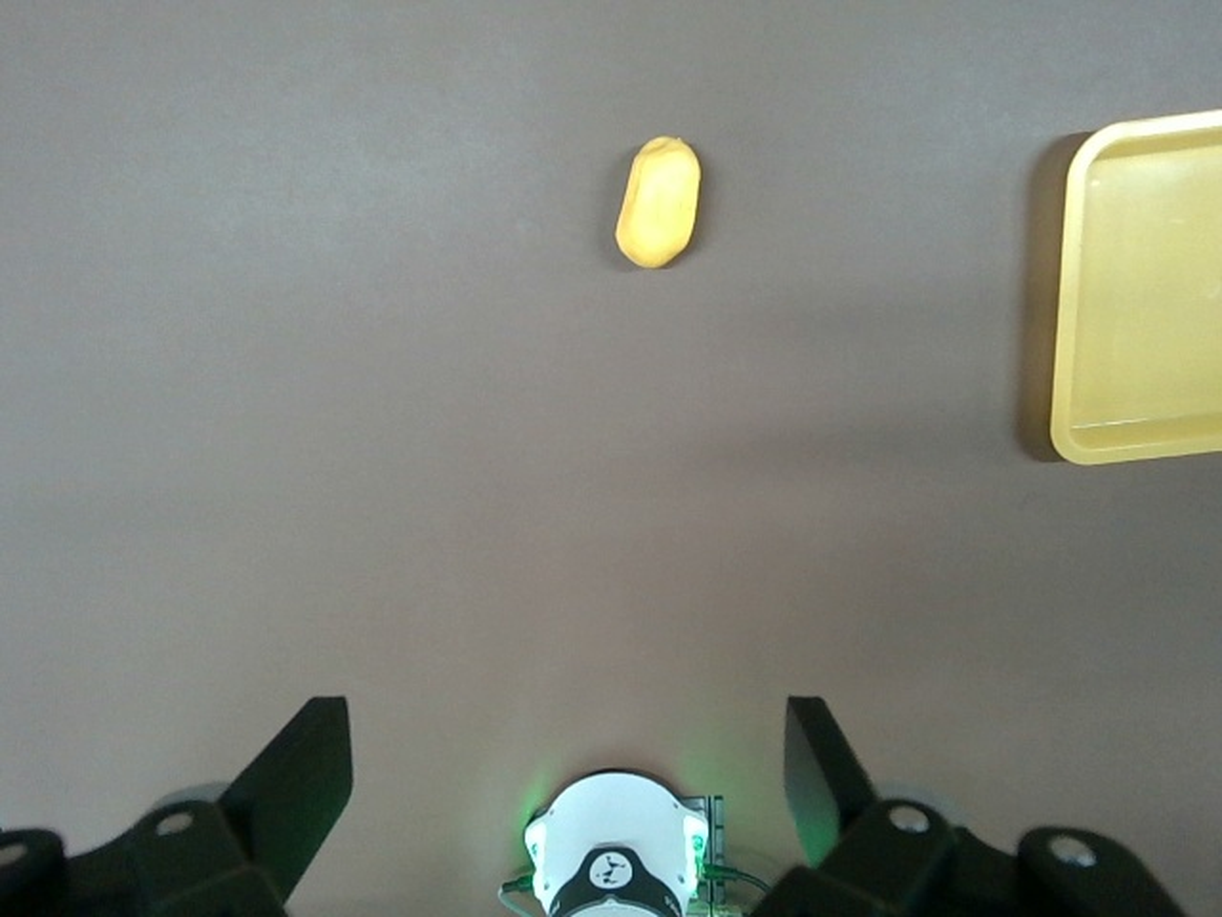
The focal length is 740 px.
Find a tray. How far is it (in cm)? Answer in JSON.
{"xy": [1138, 323], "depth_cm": 58.6}
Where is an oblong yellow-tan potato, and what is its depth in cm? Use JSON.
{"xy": [655, 224], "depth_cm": 53.3}
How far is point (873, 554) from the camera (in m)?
0.652
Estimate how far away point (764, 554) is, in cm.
65.4
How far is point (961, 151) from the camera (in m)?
0.560
